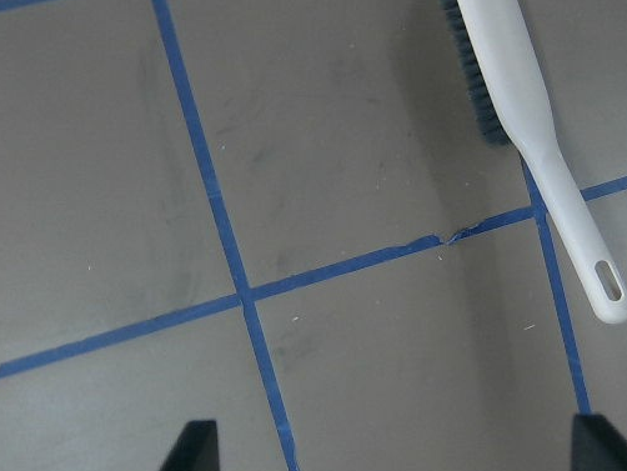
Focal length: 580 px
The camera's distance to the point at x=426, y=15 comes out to 42.3 centimetres.
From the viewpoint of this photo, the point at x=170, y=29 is 40.9 centimetres away.
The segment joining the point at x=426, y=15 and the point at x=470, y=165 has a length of 11.8 centimetres.
